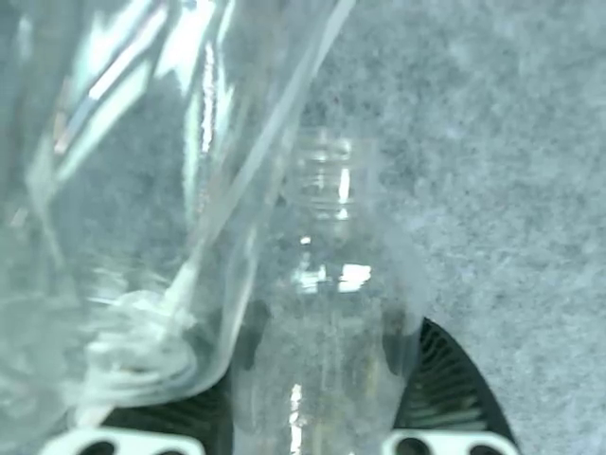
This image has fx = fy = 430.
Input: Let me know the depth of the surface at <374, 140>.
Output: 0.108 meters
Input: how far between the surface at <374, 140> and the surface at <360, 132>
Output: 0.004 meters
Input: camera to the surface at <61, 60> distance pls
Output: 0.098 meters
